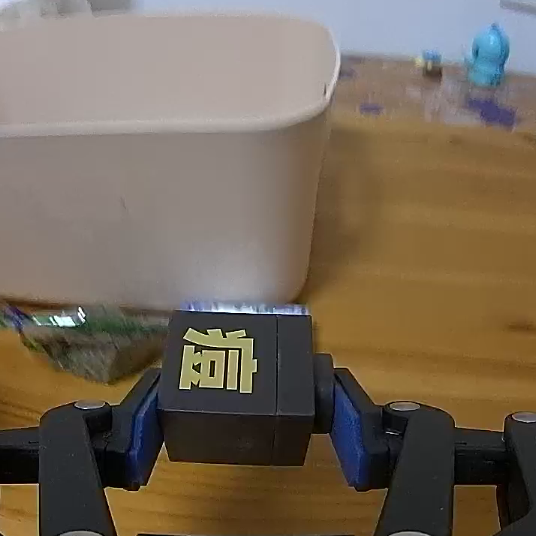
Input: In a swap of the blue figurine at (492,46) and the dark cube at (237,377), is the blue figurine at (492,46)'s trip across the image toward the right or left?
Output: Left
Input: If the gripper always grabs whichever remaining object is closest to the camera, would it grab the blue figurine at (492,46) later than the dark cube at (237,377)?
Output: Yes
Input: Would it be wrong to deny that the blue figurine at (492,46) is to the right of the dark cube at (237,377), from the camera's perspective?
Output: Yes
Input: If an ultrasonic sensor beside the lens pinged both, which echo would return last: the blue figurine at (492,46) or the dark cube at (237,377)?
Output: The blue figurine
